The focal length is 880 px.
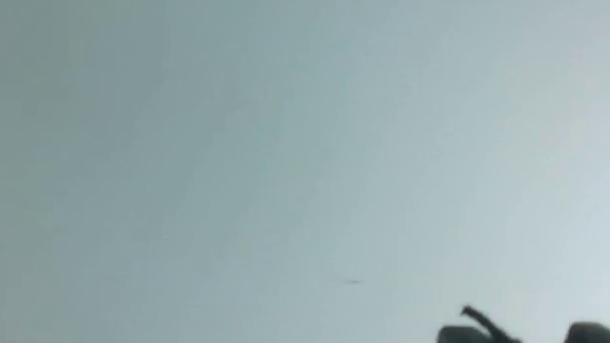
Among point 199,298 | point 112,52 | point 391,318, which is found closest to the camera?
point 112,52

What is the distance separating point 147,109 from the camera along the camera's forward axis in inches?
28.30

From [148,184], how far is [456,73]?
0.999ft

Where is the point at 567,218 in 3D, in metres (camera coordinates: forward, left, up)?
(0.902, -0.251, -0.045)

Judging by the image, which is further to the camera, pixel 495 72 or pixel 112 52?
pixel 495 72

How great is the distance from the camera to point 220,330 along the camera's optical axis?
0.769 meters

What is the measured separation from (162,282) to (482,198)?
0.316 meters

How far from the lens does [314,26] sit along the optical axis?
77.3 cm

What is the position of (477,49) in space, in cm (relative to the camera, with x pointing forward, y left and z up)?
(84.1, -15.6, 11.2)

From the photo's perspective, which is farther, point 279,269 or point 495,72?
point 495,72

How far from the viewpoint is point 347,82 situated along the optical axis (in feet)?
2.596

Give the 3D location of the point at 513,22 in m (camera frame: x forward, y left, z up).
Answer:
(0.854, -0.190, 0.138)

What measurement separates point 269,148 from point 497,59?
0.779 feet

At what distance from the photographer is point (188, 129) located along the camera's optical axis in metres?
0.736

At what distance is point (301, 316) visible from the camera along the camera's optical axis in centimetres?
79.9

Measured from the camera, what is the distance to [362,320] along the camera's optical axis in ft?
2.707

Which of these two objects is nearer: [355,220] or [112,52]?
[112,52]

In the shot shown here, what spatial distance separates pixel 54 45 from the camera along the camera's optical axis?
26.80 inches

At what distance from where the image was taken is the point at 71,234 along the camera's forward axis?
0.703 m

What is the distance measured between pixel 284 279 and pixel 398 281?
11.4cm

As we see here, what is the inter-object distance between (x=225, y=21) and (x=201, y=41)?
27 mm

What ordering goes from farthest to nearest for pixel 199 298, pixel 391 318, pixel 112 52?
pixel 391 318 > pixel 199 298 > pixel 112 52

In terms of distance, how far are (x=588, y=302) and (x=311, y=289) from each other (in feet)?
0.984
